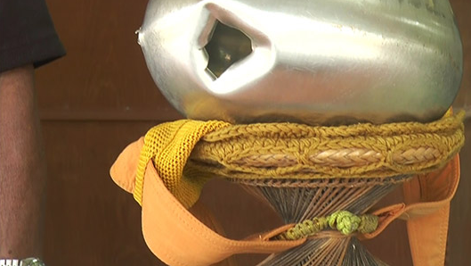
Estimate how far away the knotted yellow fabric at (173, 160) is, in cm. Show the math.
Opposite edges: (134, 199), (229, 123)
Physical size: about 9.2 cm
Size in pixels = sqrt((229 - 134)^2 + (199 - 123)^2) = 122 px
Focal length: about 1750 px
Depth = focal length * physical size / size in pixels = 1750 * 9.2 / 122 = 132.0 cm
